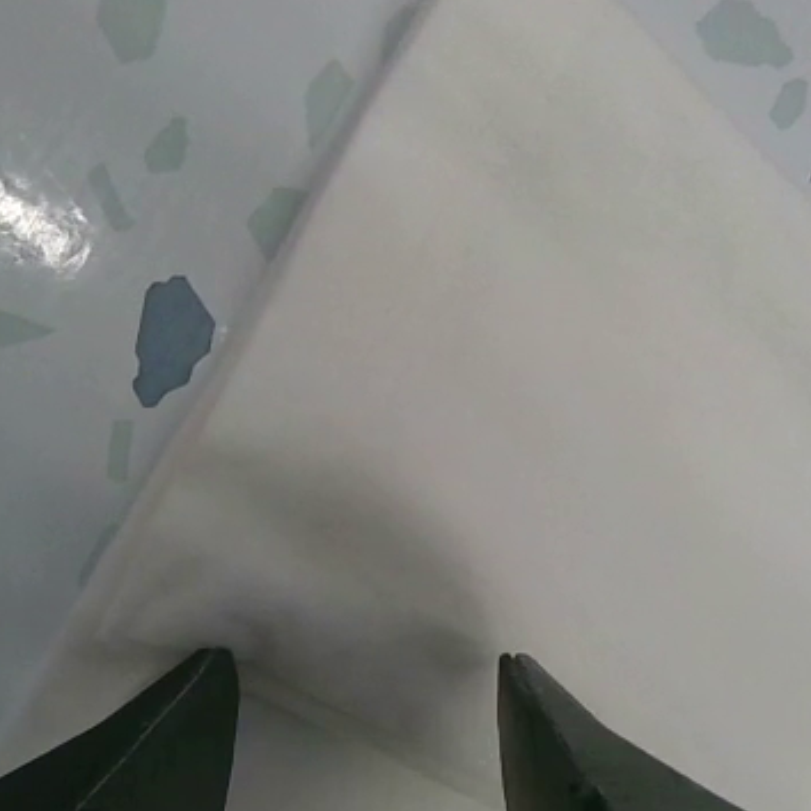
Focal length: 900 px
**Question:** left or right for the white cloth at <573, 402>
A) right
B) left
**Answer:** A) right

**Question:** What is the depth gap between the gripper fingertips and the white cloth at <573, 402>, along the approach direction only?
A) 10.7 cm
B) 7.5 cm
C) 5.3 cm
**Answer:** C) 5.3 cm

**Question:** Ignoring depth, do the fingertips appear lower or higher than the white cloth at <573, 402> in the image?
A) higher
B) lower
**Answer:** B) lower

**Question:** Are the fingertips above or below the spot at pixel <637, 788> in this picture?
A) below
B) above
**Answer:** B) above

